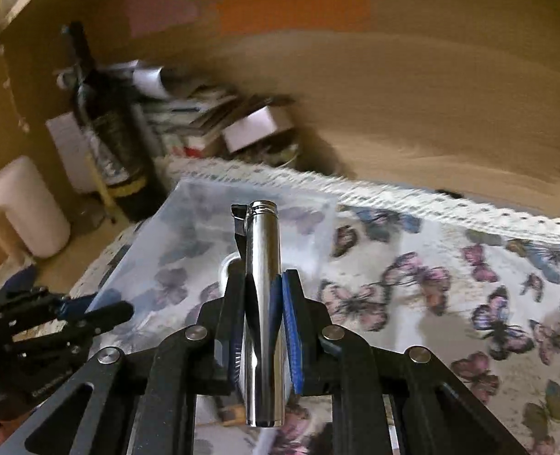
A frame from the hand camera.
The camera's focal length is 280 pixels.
farther from camera: the spot at (86, 247) than the spot at (353, 303)?
A) Yes B) No
A
farther from camera: the spot at (371, 132) than the spot at (392, 370)?
A) Yes B) No
A
farther from camera: the spot at (194, 170) than the spot at (374, 247)?
A) Yes B) No
A
Judging from the image, how far is the spot at (194, 170) from the spot at (364, 280)?
A) 16.2 inches B) 10.2 inches C) 25.7 inches D) 6.4 inches
B
Estimate depth: the spot at (364, 280).
A) 10.5 inches B) 6.6 inches C) 2.6 inches D) 4.1 inches
A
